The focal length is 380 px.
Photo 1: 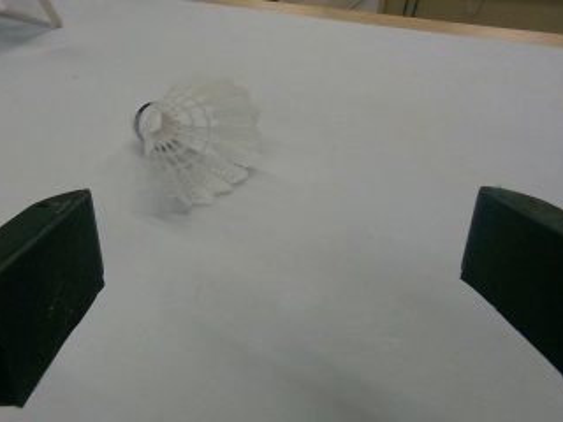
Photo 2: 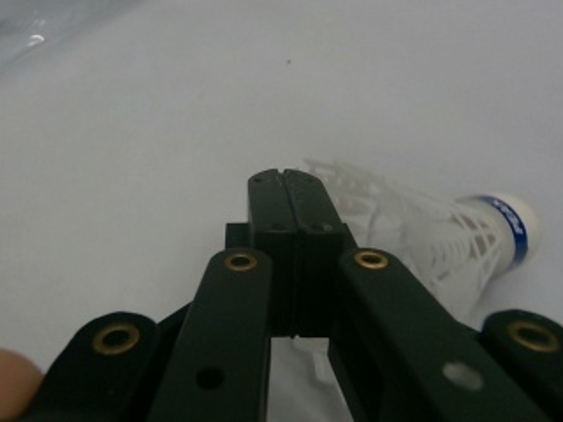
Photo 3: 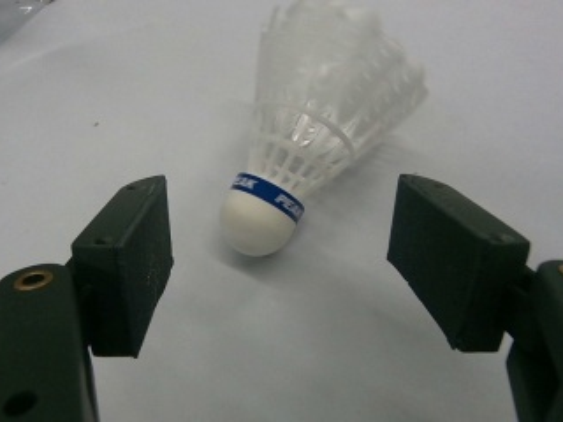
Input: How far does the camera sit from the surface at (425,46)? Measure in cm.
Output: ~19.3 centimeters
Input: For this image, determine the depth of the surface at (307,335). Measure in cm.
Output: ~12.3 centimeters
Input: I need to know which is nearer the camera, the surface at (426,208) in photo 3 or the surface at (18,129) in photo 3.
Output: the surface at (426,208) in photo 3
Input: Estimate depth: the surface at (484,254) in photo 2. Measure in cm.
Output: ~10.5 centimeters
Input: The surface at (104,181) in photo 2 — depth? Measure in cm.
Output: ~15.3 centimeters
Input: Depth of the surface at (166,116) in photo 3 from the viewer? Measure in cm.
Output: ~18.0 centimeters
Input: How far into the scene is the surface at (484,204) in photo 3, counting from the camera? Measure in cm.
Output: ~14.4 centimeters
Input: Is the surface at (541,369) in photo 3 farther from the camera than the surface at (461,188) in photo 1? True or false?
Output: false
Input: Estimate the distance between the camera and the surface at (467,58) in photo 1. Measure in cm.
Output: ~31.4 centimeters
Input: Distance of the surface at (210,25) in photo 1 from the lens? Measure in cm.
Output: ~38.1 centimeters
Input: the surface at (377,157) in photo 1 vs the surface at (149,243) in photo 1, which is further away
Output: the surface at (377,157) in photo 1
